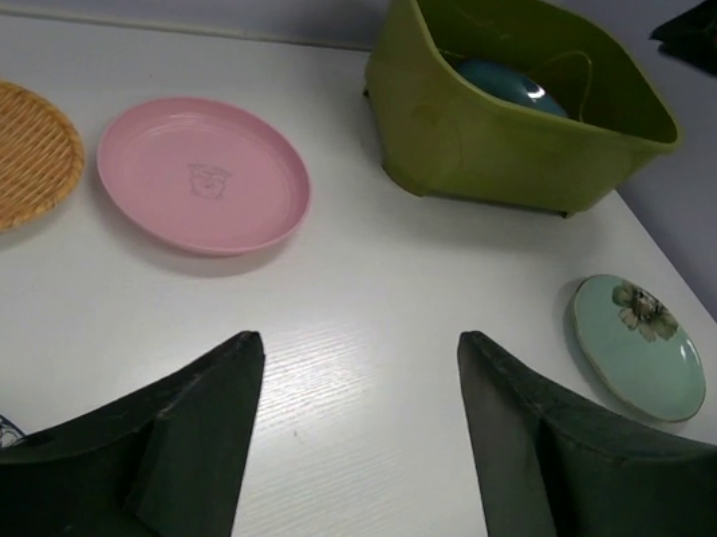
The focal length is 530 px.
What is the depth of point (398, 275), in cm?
55.7
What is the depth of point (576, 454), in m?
0.064
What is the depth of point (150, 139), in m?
0.511
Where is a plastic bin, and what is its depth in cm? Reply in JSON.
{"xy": [453, 141], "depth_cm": 55.9}
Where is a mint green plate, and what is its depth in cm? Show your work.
Pixel: (645, 356)
Edges: (585, 280), (691, 416)
Size in pixels = sqrt((691 - 585)^2 + (416 - 280)^2) = 172 px
True size ≈ 19.6 cm
Distance from the camera = focal length * true size / size in pixels = 530 * 19.6 / 172 = 60.4 cm
